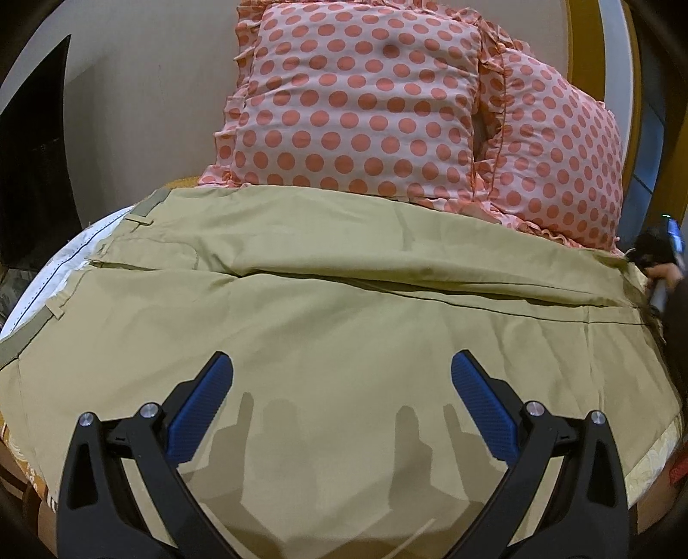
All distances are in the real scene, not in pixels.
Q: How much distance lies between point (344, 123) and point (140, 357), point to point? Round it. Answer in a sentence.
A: My estimate is 0.38m.
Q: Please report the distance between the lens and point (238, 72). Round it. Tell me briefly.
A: 0.38m or so.
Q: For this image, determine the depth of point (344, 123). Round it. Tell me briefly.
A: 0.34m, roughly.
